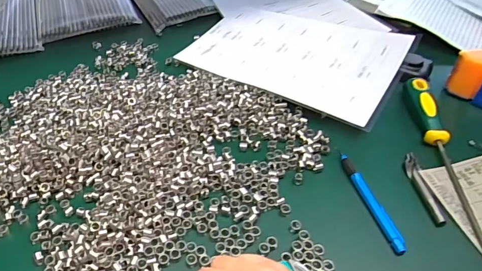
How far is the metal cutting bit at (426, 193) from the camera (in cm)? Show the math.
Edge pixels: (405, 154), (440, 226)
Physical size across the view ≈ 8.4 cm
Size in the image = √((440 − 405)² + (226 − 154)²) = 80 px
Focal length ≈ 380 px
Depth = focal length × physical size / size in the image = 380 × 8.4 / 80 = 39.9 cm
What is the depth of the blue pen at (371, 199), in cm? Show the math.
Edge pixels: (342, 153), (404, 253)
Physical size across the view ≈ 12.2 cm
Size in the image = √((404 − 342)² + (253 − 153)²) = 118 px
Depth = focal length × physical size / size in the image = 380 × 12.2 / 118 = 39.3 cm
